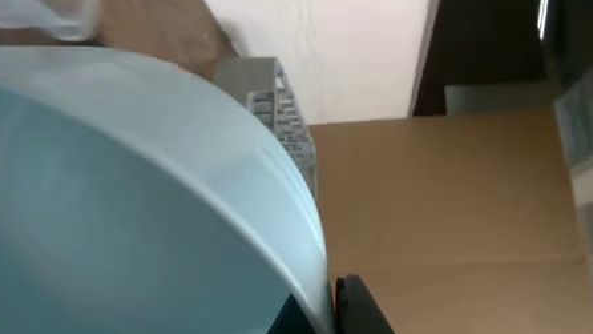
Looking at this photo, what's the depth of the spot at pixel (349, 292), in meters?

Maybe 0.082 meters.

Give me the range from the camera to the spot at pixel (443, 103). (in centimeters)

Looks like 125.0 centimeters.

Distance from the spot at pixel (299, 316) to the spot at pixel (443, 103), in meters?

It's about 1.273 meters.

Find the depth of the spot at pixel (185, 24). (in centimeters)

Approximately 60.0 centimeters.

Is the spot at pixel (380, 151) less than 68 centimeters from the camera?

nope

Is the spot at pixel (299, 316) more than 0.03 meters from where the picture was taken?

yep

